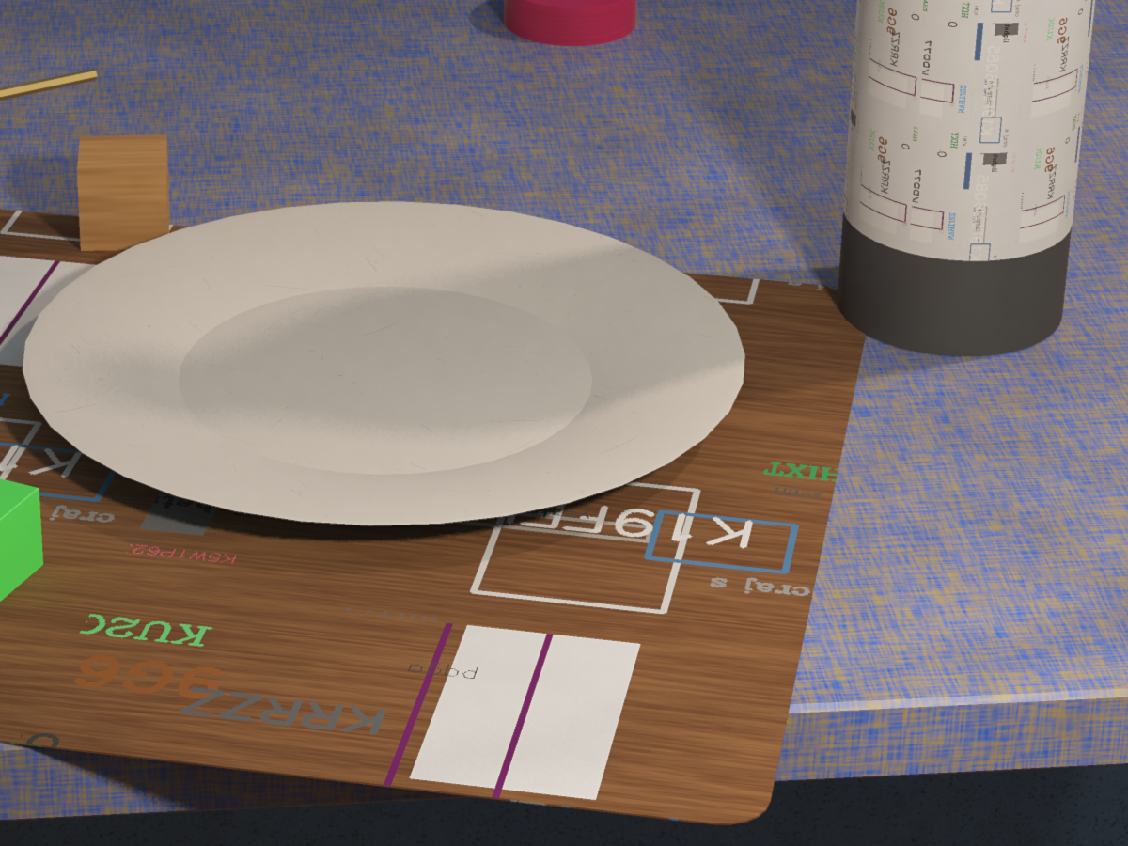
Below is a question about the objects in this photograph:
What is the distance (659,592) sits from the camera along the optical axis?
1.13 m

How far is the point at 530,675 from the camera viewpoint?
1.08 metres

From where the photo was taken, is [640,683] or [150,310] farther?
[150,310]

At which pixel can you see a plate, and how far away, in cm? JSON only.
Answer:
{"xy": [383, 363], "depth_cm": 126.1}

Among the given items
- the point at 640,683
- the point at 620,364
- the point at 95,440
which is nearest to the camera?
the point at 640,683

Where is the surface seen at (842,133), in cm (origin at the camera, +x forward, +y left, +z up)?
(147.9, -12.2, 12.7)

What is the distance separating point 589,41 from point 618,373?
0.35m

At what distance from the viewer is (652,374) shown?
124.4cm

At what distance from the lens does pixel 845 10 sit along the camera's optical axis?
161.2 centimetres

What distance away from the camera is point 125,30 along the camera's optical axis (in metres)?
1.57

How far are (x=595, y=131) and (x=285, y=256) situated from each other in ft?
0.66

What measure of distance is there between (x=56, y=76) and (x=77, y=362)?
301mm

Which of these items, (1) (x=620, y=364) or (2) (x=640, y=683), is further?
(1) (x=620, y=364)

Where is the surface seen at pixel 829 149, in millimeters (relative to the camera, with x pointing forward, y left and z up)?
(1462, -115, 118)

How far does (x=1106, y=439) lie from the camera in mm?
1231

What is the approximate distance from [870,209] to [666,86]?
263 millimetres

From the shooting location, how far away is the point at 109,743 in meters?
1.04

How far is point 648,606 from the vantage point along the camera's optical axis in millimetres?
1117
